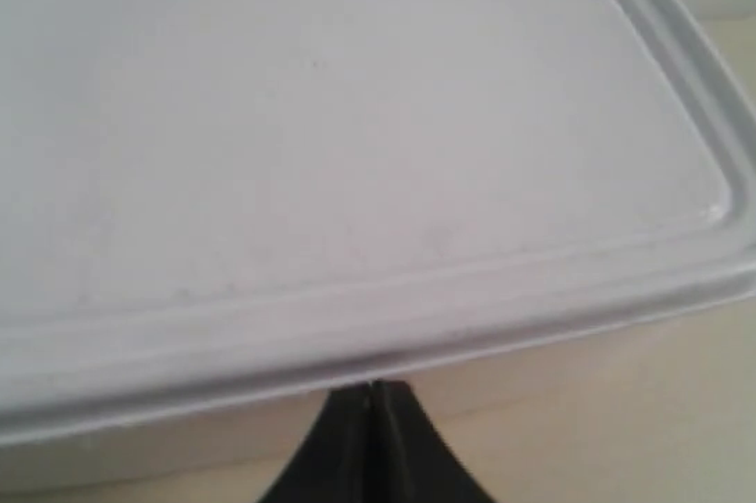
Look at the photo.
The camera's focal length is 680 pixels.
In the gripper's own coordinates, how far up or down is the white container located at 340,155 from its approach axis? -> up: 4.3 cm
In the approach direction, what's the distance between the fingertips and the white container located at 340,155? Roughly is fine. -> 1 inch
